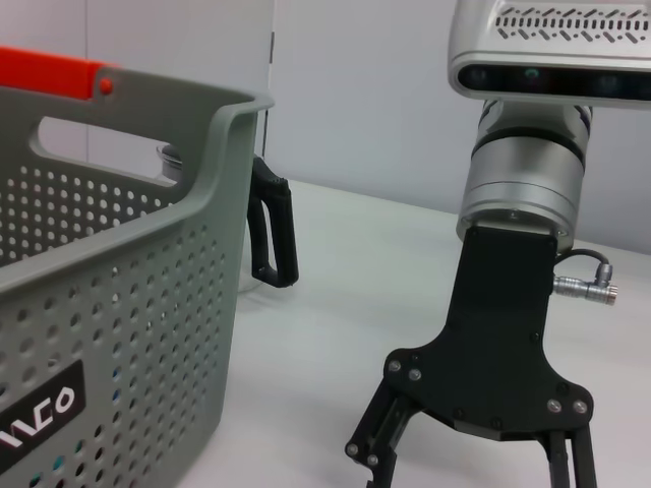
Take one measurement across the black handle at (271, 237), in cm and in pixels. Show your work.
Physical size ≈ 10.0 cm
Edges: (265, 165), (276, 286)
Size in pixels = √((276 − 265)² + (286 − 165)²) = 121 px
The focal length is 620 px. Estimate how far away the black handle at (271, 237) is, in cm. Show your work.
Depth = focal length × physical size ÷ size in pixels = 620 × 10.0 ÷ 121 = 51.2 cm
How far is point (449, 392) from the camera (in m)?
0.272
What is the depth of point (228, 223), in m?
0.286
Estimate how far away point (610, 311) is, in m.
0.598
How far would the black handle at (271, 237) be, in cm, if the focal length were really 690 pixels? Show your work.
Depth = focal length × physical size ÷ size in pixels = 690 × 10.0 ÷ 121 = 57.0 cm
